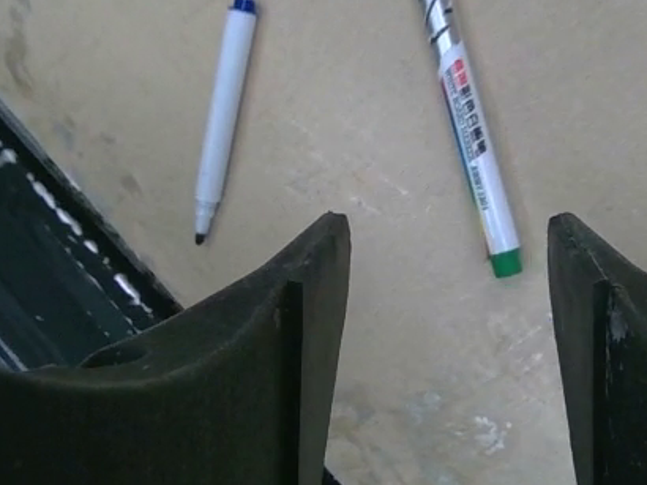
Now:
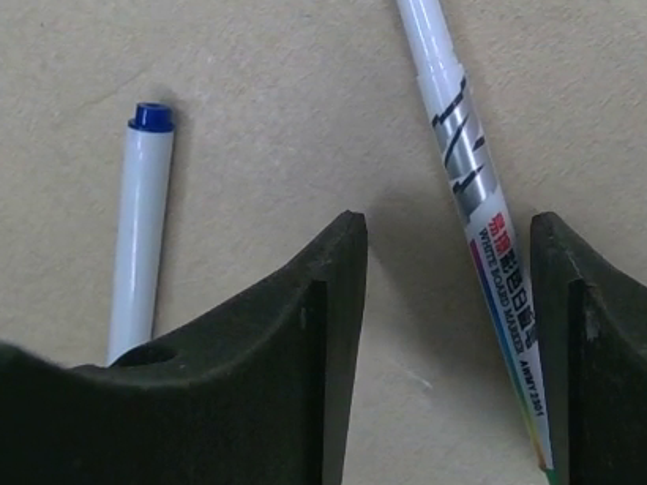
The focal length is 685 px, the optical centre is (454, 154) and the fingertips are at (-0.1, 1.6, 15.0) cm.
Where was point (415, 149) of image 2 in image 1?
[410, 24]
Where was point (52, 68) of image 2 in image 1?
out of view
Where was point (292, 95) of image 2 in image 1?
out of view
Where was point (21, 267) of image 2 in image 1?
[150, 118]
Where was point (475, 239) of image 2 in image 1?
[443, 77]
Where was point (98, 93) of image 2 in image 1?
out of view
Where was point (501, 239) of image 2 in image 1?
[460, 76]
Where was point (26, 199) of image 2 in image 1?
[159, 70]
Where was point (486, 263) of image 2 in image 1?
[450, 93]
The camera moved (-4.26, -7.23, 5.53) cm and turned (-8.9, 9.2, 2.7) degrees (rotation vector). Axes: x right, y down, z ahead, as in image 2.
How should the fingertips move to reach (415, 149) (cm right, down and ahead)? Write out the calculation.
Match in image 1: (410, 24)
Lens distortion: small
Without the rotation = (410, 24) rotated by (8.9, -9.2, -2.7) degrees = (284, -90)
Disparity in y = -90 − 149 = -239 px
Pixels from centre = -90 − 154 = -244 px
Depth = (focal length × move down − pixels from centre × move ahead) ÷ disparity = (685 × (-7.23) − (-244) × 5.53) ÷ (-239) = (-4952.55 − (-1349.32)) ÷ (-239) = -3603.23 ÷ (-239) = 15.1 cm
Right of the camera = (x − centre x) × depth ÷ focal length = (415 − 454) × 15.1 ÷ 685 = -0.9 cm
Down from the camera = (y − centre y) × depth ÷ focal length = (149 − 154) × 15.1 ÷ 685 = -0.1 cm
From the fingertips = (right, down, depth) − fingertips = (-0.9, -0.1, 15.1) − (-0.1, 1.6, 15.0) = (-0.8, -1.7, 0.1) cm
Is that point where the fingertips would close? maybe
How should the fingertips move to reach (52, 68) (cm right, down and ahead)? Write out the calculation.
Match in image 1: out of view, so can't triangulate
Depth ≈ 15.8 cm
Right of the camera = (x − centre x) × depth ÷ focal length = (52 − 454) × 15.8 ÷ 685 = -9.3 cm
Down from the camera = (y − centre y) × depth ÷ focal length = (68 − 154) × 15.8 ÷ 685 = -2.0 cm
From the fingertips = (right, down, depth) − fingertips = (-9.3, -2.0, 15.8) − (-0.1, 1.6, 15.0) = (-9.2, -3.6, 0.8) cm
Is that point where the fingertips would close? no
